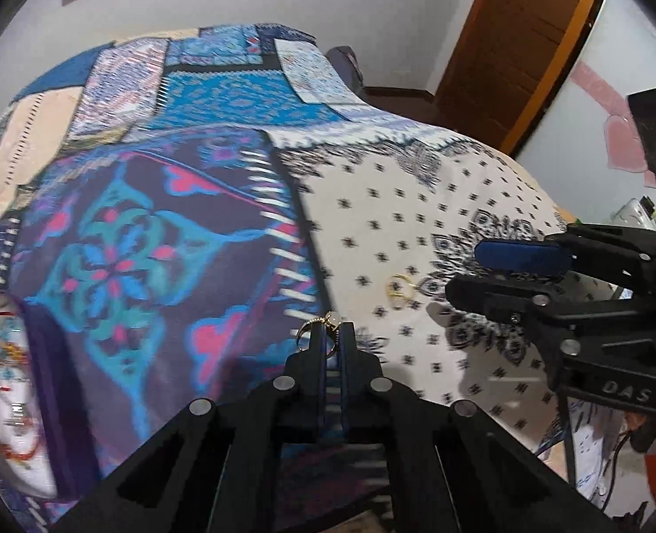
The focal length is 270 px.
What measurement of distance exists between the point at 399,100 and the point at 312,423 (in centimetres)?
205.5

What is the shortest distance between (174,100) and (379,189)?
0.371 meters

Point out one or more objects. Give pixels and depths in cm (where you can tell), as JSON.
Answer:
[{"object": "wooden door", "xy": [510, 54]}, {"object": "patterned bedspread", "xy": [157, 244], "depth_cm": 11.1}, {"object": "stone", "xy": [326, 324], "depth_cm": 12.0}]

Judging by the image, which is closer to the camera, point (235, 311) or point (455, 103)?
point (235, 311)

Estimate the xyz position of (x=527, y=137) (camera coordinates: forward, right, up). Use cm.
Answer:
(77.7, 80.2, 52.1)

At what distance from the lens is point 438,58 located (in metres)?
1.441

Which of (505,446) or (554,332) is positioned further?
(554,332)

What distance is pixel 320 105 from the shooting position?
361 mm

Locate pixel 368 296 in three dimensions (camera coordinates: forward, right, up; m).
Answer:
(0.144, 0.022, -0.016)

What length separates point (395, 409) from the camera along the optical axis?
6.6 cm

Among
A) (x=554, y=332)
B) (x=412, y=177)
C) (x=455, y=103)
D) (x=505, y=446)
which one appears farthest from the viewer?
(x=455, y=103)

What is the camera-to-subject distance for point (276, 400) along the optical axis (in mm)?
71

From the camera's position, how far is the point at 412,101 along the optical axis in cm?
166.9

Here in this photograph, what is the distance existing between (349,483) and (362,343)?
0.071 m

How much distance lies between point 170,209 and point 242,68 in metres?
0.429

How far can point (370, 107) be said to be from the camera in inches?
15.07

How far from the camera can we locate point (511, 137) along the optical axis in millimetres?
818

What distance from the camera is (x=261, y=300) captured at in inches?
4.76
